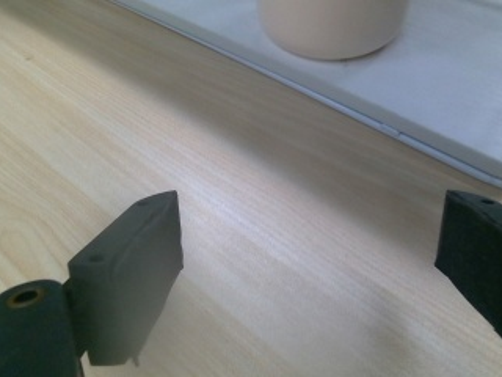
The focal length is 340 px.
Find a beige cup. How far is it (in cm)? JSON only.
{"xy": [325, 29], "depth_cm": 16.5}
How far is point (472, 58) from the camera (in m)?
0.183
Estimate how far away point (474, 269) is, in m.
0.085
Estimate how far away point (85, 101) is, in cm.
19.8
